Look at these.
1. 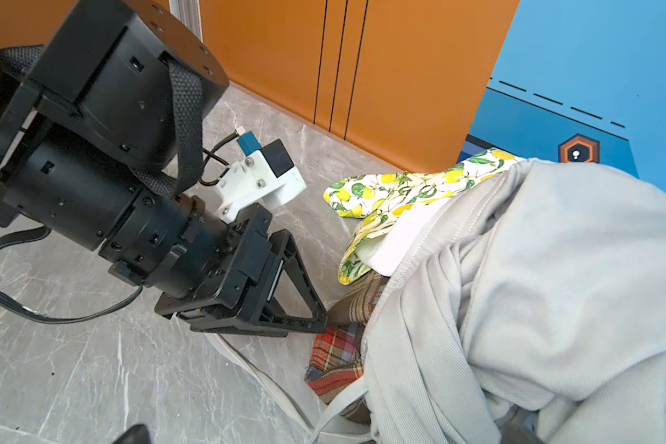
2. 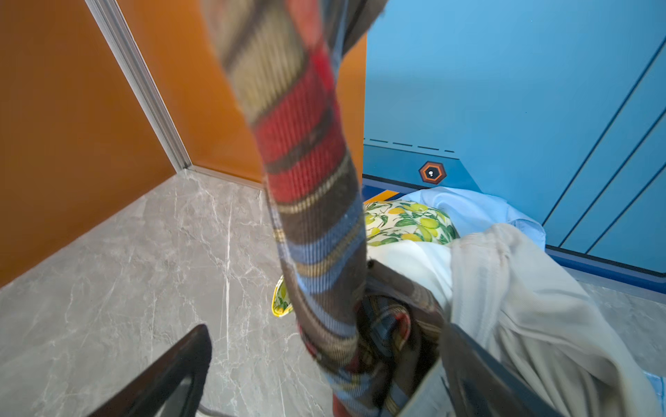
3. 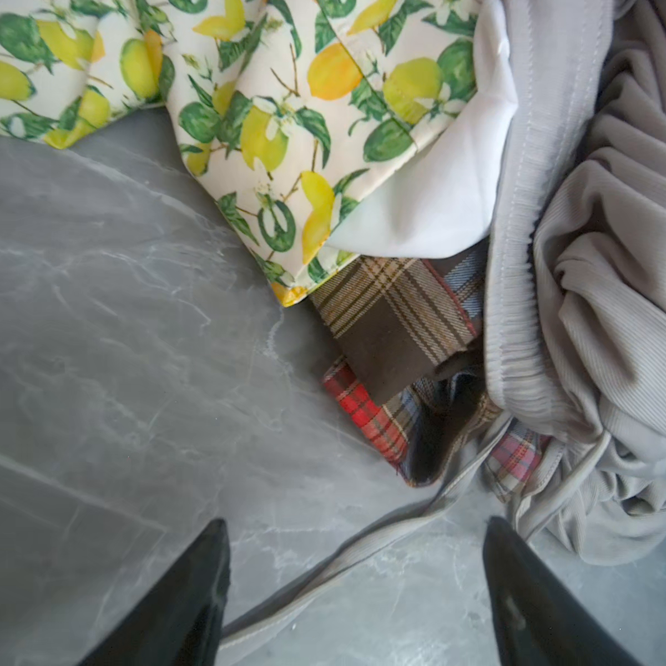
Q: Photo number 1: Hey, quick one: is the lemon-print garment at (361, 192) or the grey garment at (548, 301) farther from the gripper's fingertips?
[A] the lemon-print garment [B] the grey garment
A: A
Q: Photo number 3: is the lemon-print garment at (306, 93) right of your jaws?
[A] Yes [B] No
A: B
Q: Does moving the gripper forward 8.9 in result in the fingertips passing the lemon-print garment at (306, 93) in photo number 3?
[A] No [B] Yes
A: B
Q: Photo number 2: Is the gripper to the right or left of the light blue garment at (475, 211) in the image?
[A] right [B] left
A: B
